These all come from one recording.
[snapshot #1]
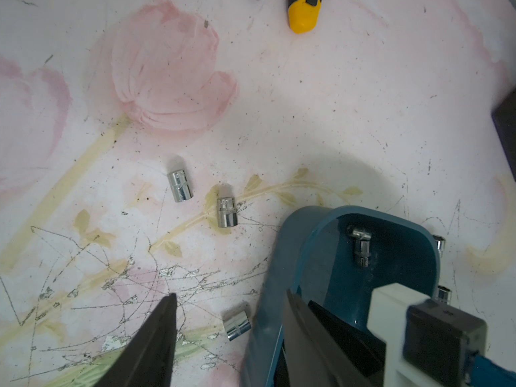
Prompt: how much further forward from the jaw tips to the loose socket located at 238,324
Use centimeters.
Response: Something like 8.0 cm.

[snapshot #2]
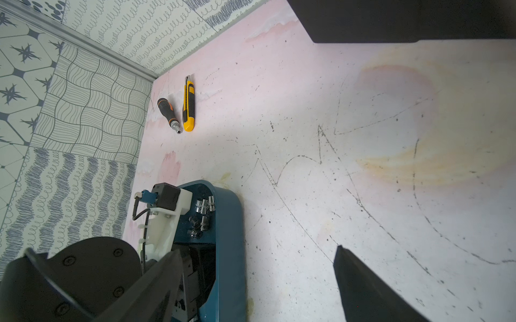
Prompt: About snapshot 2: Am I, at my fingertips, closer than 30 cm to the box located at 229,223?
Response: Yes.

